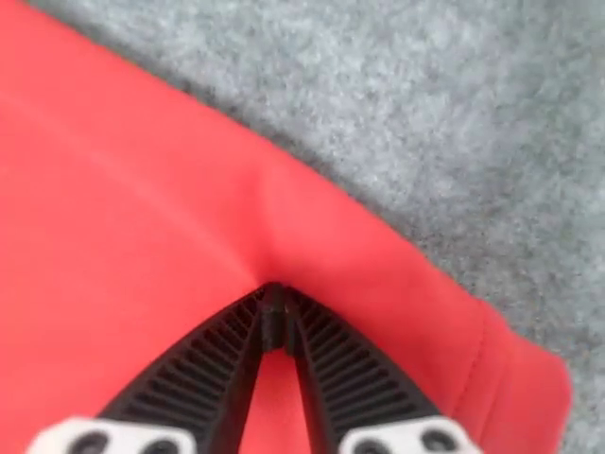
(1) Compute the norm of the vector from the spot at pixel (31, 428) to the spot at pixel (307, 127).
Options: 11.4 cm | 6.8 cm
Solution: 11.4 cm
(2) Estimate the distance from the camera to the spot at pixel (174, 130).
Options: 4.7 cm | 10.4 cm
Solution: 10.4 cm
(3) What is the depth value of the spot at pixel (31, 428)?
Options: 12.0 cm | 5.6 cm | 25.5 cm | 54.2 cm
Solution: 12.0 cm
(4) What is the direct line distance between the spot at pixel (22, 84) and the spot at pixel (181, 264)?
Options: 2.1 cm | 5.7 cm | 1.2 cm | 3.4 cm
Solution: 5.7 cm
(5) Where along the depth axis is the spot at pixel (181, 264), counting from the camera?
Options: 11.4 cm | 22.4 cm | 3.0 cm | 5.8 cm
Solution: 11.4 cm
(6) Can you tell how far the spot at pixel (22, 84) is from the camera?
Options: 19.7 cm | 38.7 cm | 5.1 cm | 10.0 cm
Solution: 10.0 cm
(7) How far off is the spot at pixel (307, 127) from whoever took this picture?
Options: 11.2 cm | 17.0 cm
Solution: 11.2 cm
